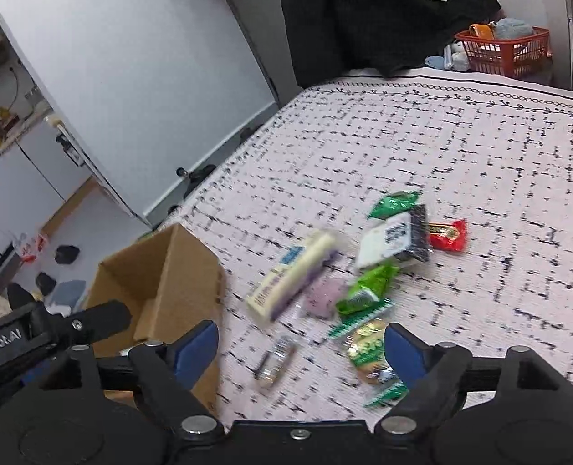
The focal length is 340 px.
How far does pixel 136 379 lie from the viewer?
3.06 inches

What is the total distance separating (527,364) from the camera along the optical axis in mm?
69

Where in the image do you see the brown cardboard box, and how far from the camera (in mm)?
[181,273], 328 mm

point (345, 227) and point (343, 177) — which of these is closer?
point (345, 227)

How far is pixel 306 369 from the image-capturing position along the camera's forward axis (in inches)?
11.27

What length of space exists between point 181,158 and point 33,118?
1.419 metres

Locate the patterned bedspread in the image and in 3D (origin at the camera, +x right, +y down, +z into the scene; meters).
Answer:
(495, 154), at (0.255, -0.098, 0.353)

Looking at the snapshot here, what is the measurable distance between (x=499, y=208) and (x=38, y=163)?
2.615 m

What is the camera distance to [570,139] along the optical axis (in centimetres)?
30.3

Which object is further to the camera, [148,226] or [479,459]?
[148,226]

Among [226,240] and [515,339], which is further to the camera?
[226,240]

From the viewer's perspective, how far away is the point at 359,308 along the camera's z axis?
0.278 metres

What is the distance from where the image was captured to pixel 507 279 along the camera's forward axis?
0.249 meters

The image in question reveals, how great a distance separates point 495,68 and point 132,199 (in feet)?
4.623

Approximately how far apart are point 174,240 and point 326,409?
0.722 feet

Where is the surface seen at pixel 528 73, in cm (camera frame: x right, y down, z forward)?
(43.6, -29.8, 45.2)

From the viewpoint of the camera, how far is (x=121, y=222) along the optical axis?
64.75 inches

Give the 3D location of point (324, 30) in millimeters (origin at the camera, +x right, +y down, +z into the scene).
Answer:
(67, -382, 558)

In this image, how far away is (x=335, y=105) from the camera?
1.887ft
